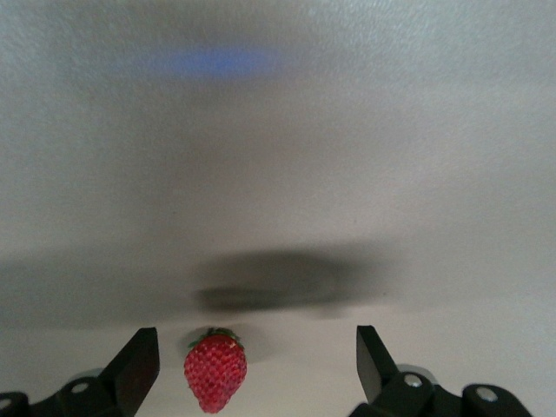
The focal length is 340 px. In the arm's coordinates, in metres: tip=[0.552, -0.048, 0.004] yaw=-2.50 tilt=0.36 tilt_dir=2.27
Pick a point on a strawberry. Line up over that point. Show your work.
Strawberry: at (215, 365)
Going straight down, the gripper lands at: (258, 317)
Error right in the image: about -0.020 m
Error up in the image: about -0.010 m
Image right, in the arm's axes = (cos(yaw), sin(yaw)) = (cos(-2.50), sin(-2.50)) = (-0.801, -0.598)
Image up, in the arm's axes = (-sin(yaw), cos(yaw)) = (0.598, -0.801)
Move = error right * image right + error up * image up = -0.020 * (-0.801, -0.598) + (-0.010) * (0.598, -0.801) = (0.010, 0.020) m
New position = tip + move = (0.552, -0.048) + (0.010, 0.020) = (0.562, -0.028) m
Distance to move = sqrt(0.010^2 + 0.020^2) = 0.022 m
Lined up before moving (within 0.02 m)? 0.022 >= 0.02, so no
